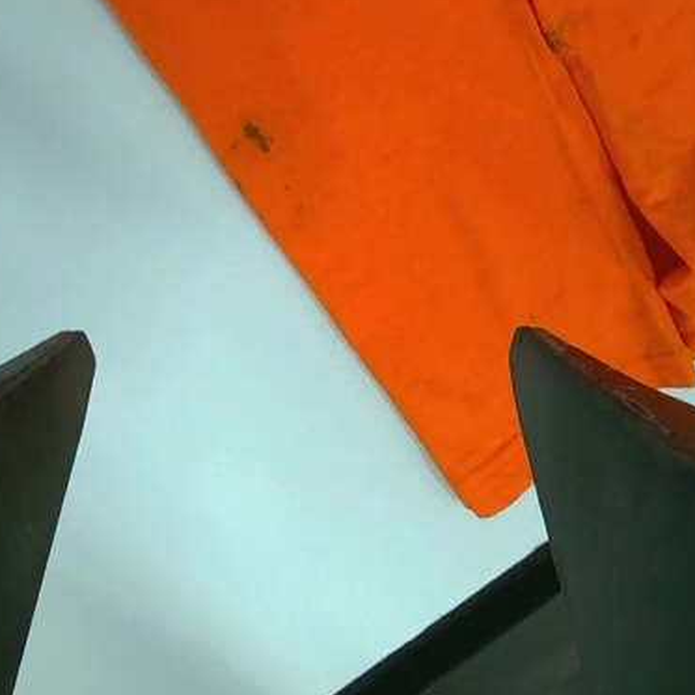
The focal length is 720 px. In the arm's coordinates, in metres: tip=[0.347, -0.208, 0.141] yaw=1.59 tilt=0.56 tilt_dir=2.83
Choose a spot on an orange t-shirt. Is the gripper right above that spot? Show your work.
Orange t-shirt: pixel (463, 40)
Where the gripper would land: (232, 177)
Error right in the image ≈ 0.079 m
Error up in the image ≈ 0.046 m
Image right, in the arm's axes = (cos(yaw), sin(yaw)) = (cos(1.59), sin(1.59)) = (-0.019, 1.000)
Image up, in the arm's axes = (-sin(yaw), cos(yaw)) = (-1.000, -0.019)
Move = error right · image right + error up · image up = 0.079 · (-0.019, 1.000) + 0.046 · (-1.000, -0.019) = (-0.048, 0.078) m
Target = tip + move = (0.347, -0.208) + (-0.048, 0.078) = (0.299, -0.130) m
Distance to move = √((-0.048)² + 0.078²) = 0.092 m
Lined up (within 0.02 m)? 0.092 ≥ 0.02, so no
